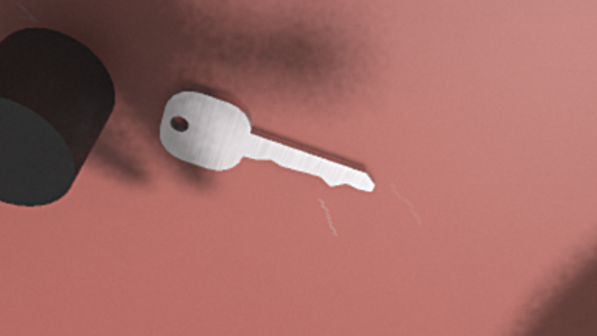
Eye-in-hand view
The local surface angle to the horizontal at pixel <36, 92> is 90°.
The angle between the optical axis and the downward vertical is 38°.
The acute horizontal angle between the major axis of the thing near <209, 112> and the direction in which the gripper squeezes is 20°.
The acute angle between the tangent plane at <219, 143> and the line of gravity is 90°.
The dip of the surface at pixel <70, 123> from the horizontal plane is 90°.
